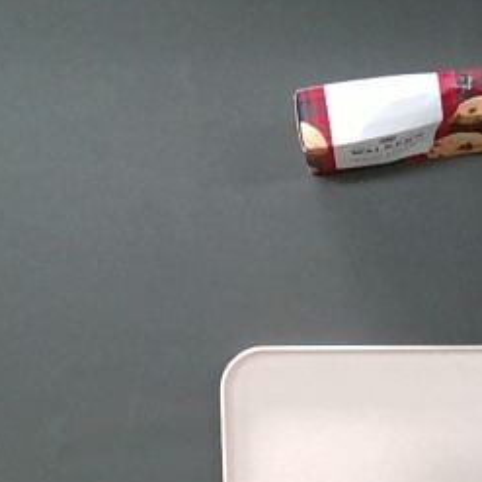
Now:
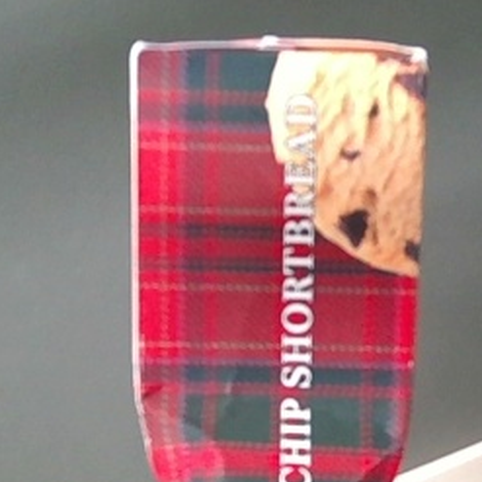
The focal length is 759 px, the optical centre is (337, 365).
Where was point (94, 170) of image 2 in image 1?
[279, 19]
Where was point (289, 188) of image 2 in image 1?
out of view
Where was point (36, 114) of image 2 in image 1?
out of view
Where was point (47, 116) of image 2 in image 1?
out of view
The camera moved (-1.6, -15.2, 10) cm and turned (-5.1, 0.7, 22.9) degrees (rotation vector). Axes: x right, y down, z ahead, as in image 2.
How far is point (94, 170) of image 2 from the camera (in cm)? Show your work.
Match in image 1: (279, 19)
Lens distortion: small
Without the rotation = (279, 19) rotated by (5.1, -0.7, -22.9) degrees = (117, -10)
Disparity in y = -10 − 170 = -180 px
Pixels from centre = -10 − 365 = -375 px
Depth = (focal length × move down − pixels from centre × move ahead) / disparity = (759 × (-15.2) − (-375) × 10) / (-180) = (-11536.8 − (-3750)) / (-180) = -7786.8 / (-180) = 43.3 cm
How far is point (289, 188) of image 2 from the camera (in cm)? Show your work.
Match in image 1: out of view, so can't triangulate
Depth ≈ 11.1 cm
